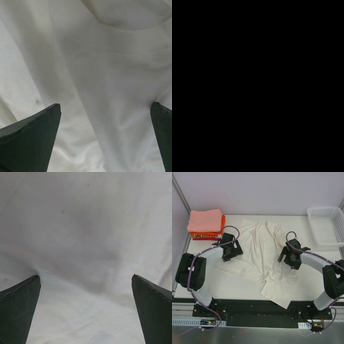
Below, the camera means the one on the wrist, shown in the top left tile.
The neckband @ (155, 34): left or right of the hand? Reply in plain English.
Measured against the claw, the neckband @ (155, 34) lies right.
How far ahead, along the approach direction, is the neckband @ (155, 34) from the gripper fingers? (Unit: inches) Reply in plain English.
The fingertips would draw even with the neckband @ (155, 34) after a forward move of 1.3 inches.
